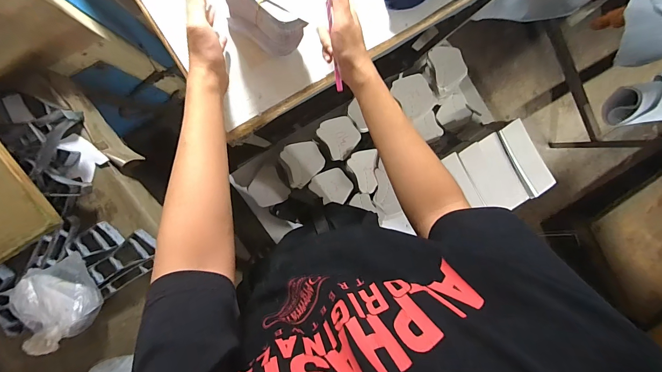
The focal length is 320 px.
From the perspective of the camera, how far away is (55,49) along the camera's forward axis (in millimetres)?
610

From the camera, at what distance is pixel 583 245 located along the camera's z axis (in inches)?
65.17

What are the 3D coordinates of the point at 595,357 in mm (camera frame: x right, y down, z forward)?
(173, 112, 212)

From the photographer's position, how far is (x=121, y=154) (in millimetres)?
646

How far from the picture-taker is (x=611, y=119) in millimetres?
911

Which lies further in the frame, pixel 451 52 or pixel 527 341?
pixel 451 52

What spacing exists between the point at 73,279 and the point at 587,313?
2.505 ft

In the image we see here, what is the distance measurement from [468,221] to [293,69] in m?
0.372

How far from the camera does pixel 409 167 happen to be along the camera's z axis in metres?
0.448

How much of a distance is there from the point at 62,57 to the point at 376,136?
64.1 cm

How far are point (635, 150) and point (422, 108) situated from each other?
110.4cm

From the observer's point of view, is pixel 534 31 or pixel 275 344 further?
pixel 534 31

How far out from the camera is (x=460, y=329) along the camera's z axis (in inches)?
10.16

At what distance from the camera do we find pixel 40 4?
1.616 ft

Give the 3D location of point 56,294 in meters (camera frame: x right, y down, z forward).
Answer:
(-0.487, 0.193, 0.575)

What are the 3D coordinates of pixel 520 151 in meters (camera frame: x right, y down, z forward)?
(0.775, -0.139, 1.319)

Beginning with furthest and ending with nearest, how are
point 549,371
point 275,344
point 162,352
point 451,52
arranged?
point 451,52 → point 275,344 → point 162,352 → point 549,371

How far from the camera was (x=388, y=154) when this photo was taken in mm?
469

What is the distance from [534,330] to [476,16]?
1261 mm

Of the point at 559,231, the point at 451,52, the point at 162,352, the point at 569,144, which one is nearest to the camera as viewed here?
the point at 162,352

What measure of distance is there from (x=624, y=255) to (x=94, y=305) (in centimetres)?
212.7

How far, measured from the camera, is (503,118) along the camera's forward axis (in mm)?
1576

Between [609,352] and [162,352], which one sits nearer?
[609,352]
